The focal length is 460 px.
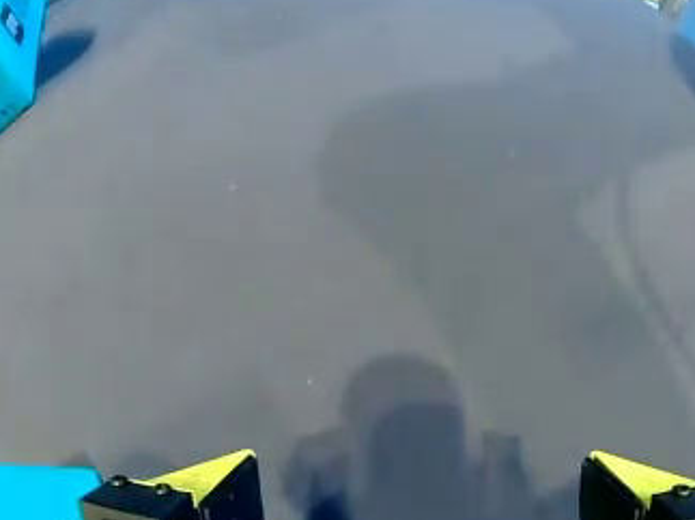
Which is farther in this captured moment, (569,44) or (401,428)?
(569,44)

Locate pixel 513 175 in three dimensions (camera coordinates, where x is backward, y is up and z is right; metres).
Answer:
(-0.293, 0.060, 0.112)

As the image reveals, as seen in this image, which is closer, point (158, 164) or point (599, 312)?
point (599, 312)

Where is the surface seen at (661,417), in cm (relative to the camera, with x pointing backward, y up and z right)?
(-21.7, -9.7, 18.9)

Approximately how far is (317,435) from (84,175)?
0.299m

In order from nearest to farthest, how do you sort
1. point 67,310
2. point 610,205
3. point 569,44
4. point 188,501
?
point 188,501, point 610,205, point 67,310, point 569,44

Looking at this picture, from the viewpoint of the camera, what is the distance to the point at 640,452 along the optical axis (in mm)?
212

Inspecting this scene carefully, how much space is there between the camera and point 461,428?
0.237m

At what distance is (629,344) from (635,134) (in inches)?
6.77

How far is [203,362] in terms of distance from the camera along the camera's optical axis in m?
0.274

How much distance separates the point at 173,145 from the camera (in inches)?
13.61

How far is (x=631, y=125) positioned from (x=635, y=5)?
0.633 ft

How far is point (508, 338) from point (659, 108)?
0.247 m

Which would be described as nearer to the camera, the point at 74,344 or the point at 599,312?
the point at 599,312

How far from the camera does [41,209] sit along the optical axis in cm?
34.8

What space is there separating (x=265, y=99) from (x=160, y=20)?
21.7 cm

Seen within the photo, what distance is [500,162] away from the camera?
11.75 inches

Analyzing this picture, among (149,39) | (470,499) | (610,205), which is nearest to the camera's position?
(470,499)

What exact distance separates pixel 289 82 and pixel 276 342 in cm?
21.1

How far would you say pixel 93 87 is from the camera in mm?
401

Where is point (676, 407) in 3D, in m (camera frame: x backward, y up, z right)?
(-0.217, -0.091, 0.202)

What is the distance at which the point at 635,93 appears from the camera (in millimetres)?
310

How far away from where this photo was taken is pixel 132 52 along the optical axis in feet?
1.352
